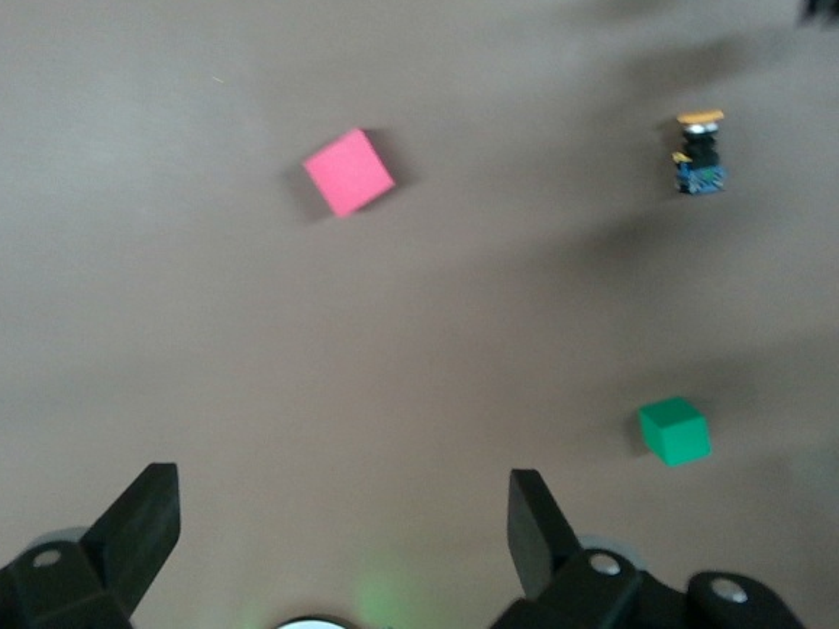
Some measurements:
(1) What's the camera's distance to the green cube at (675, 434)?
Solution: ~599 millimetres
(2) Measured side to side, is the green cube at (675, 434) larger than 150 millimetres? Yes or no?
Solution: no
